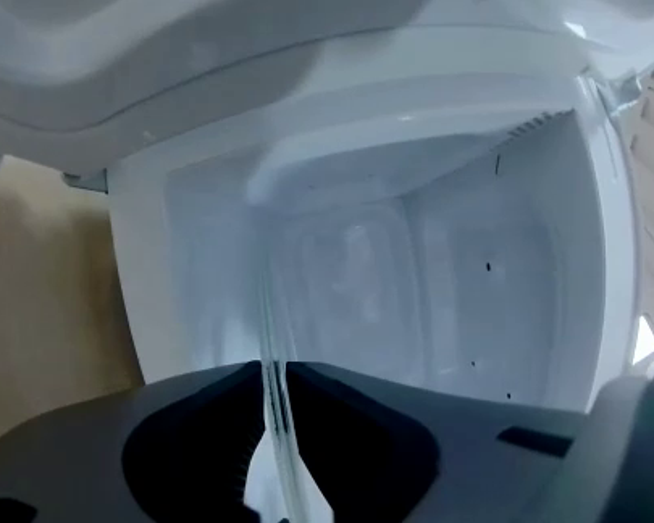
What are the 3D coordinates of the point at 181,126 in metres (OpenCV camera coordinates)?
(-0.038, -0.037, 0.053)

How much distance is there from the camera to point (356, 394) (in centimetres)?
7.2

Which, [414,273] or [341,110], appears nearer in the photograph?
[341,110]

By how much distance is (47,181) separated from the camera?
0.06 m

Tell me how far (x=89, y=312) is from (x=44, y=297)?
0.02 meters

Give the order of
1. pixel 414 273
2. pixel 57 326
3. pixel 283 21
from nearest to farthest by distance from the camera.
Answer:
pixel 283 21, pixel 57 326, pixel 414 273

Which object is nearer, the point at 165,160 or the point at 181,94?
the point at 181,94

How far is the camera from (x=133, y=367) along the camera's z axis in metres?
0.10

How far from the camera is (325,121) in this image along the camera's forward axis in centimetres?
6.9

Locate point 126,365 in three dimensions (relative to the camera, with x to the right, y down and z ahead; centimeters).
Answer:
(-9.7, 5.6, 9.2)

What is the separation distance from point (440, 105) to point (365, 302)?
0.31 m

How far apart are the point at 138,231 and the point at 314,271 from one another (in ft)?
0.93

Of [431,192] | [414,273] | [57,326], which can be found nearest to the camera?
[57,326]

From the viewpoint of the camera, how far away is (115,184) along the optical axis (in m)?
0.07

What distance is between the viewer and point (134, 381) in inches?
3.75

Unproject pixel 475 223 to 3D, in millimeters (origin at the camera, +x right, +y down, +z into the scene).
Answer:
(137, -33, 216)

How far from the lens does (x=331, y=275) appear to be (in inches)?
13.99

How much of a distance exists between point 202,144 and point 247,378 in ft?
0.29

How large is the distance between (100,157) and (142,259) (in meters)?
0.04

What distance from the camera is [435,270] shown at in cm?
30.7

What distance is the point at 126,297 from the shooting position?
0.256 ft

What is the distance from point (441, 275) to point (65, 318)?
34.1 cm

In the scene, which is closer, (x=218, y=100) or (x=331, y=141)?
(x=218, y=100)
